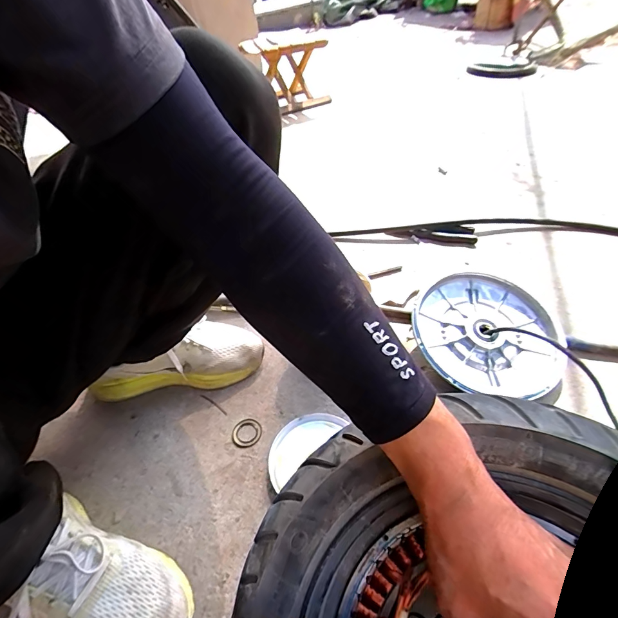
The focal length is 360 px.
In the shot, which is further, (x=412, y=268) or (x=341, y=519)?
(x=412, y=268)

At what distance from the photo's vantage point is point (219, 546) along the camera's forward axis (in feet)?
1.341

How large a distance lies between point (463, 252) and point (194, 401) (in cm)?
62.2

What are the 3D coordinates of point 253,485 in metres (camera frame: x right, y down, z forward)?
(-0.070, 0.221, 0.452)

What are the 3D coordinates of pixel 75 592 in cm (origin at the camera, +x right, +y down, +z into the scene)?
(-21.1, 25.6, 32.6)

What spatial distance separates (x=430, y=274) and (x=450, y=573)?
587 millimetres

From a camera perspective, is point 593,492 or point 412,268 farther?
point 412,268

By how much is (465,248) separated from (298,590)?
72.4 cm

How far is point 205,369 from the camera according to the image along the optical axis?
21.02 inches

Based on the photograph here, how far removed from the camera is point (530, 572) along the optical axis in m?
0.199

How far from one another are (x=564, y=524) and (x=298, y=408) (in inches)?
12.98

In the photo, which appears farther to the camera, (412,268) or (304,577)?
(412,268)

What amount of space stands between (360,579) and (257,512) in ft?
0.609

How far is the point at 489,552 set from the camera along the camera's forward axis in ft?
0.670

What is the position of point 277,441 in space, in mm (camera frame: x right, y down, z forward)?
(-42, 177, 481)

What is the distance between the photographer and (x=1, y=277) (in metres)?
0.222

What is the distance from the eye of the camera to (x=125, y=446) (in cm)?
50.5

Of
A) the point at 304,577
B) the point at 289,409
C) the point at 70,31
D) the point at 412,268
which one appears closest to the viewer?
the point at 70,31

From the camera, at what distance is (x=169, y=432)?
1.684ft

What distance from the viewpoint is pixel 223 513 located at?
432 mm

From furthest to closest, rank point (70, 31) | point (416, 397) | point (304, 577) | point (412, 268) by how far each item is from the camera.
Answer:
1. point (412, 268)
2. point (304, 577)
3. point (416, 397)
4. point (70, 31)

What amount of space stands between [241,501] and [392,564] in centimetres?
22.4

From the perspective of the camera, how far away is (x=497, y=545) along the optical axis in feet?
0.673
